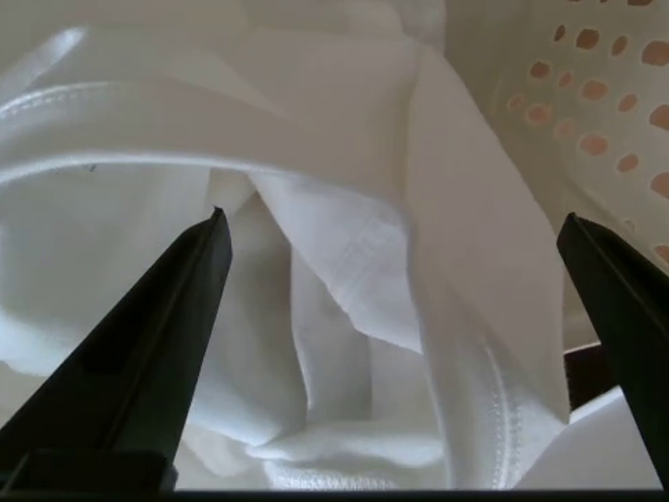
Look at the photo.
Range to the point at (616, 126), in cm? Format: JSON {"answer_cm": 29.4}
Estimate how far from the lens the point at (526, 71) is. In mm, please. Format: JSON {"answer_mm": 371}
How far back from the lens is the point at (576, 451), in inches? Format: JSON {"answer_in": 21.9}
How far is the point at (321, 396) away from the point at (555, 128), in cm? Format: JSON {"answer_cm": 28.1}
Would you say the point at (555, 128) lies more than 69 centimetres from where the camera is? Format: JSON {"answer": false}
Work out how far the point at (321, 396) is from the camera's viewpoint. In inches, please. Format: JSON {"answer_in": 6.2}
